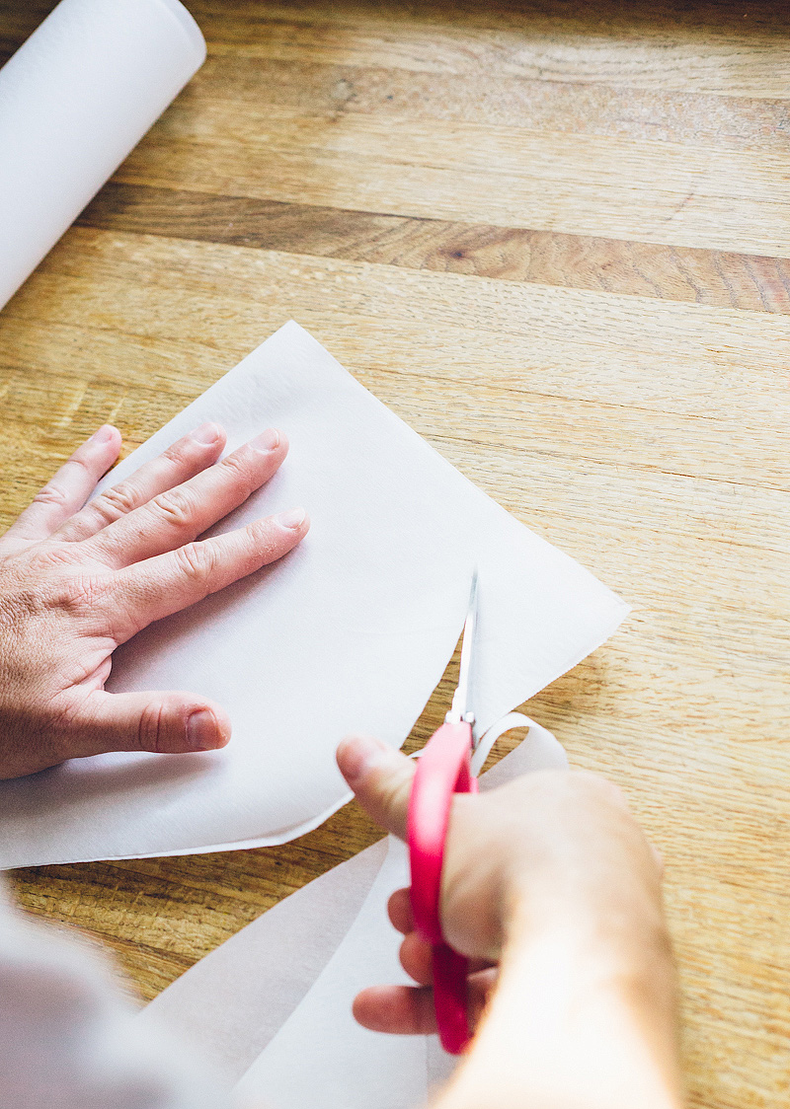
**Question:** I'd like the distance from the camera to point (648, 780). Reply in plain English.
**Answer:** Roughly 44.1 centimetres.

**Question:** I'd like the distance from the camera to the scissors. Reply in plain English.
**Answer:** Roughly 34.9 centimetres.

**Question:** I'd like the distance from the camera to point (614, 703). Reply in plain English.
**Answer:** Roughly 46.0 centimetres.

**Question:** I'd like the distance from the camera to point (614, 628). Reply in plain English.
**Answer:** Roughly 46.3 centimetres.

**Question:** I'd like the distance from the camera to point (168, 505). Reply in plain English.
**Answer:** Roughly 52.2 centimetres.

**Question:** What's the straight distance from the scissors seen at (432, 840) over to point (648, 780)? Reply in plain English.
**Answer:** Roughly 13.5 centimetres.

